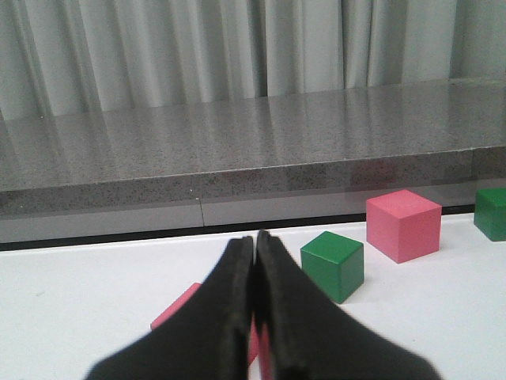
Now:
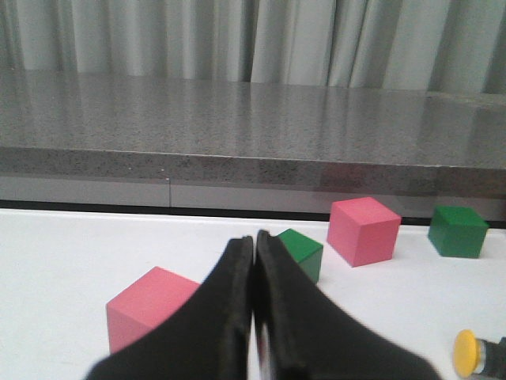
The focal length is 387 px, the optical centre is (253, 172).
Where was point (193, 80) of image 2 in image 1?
[211, 102]
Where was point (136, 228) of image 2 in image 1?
[173, 251]
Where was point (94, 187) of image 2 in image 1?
[128, 216]
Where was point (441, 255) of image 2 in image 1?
[492, 240]
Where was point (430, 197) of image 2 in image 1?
[469, 182]
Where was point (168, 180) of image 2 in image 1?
[198, 199]
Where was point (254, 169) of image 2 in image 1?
[281, 178]
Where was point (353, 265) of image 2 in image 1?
[398, 261]
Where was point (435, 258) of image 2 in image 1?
[485, 244]
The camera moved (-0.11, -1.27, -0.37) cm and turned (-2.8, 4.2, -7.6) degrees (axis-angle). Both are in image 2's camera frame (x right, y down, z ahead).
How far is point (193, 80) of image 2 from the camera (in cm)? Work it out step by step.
In image 1: (211, 102)
Lens distortion: small
Without the rotation = (211, 102) rotated by (2.8, -4.2, 7.6) degrees = (193, 75)
Parallax in y = 75 - 80 = -5 px, too small to triangulate
Depth ≈ 108.4 cm
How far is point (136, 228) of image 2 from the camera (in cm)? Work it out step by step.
In image 1: (173, 251)
Lens distortion: small
Without the rotation = (173, 251) rotated by (2.8, -4.2, 7.6) degrees = (135, 220)
Parallax in y = 220 - 228 = -8 px, too small to triangulate
Depth ≈ 53.0 cm
